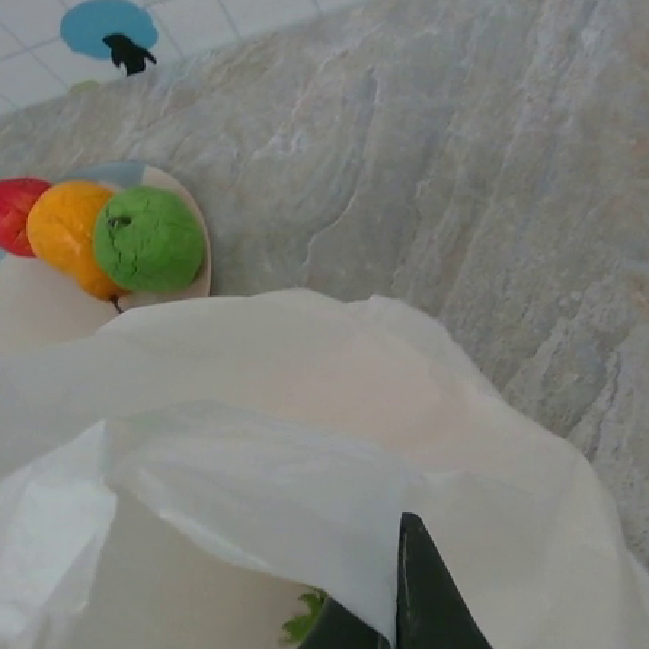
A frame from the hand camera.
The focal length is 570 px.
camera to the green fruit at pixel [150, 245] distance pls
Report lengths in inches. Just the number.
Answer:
14.1
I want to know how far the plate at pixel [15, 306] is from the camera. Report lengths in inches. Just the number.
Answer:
18.0
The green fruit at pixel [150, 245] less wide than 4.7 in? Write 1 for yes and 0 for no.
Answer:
1
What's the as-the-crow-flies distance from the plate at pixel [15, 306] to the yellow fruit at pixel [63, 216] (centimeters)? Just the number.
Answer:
12.4
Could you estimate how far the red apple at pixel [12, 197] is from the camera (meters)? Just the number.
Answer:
0.413
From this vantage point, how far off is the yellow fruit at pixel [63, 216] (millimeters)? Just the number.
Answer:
383
